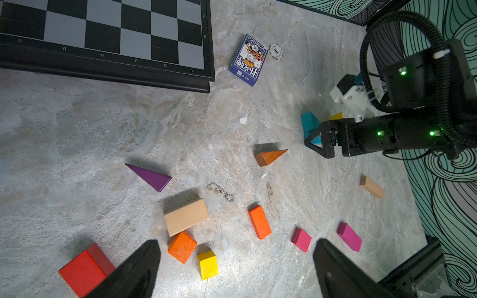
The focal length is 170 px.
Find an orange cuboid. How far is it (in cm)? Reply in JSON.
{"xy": [259, 222], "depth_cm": 29.7}
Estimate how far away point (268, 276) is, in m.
0.299
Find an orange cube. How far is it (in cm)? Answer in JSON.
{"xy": [182, 247], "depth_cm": 23.0}
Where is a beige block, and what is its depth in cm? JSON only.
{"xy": [186, 216], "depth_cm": 23.8}
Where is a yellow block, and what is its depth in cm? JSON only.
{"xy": [207, 264], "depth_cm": 24.2}
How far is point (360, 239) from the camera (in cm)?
38.5
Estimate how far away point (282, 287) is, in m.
0.306
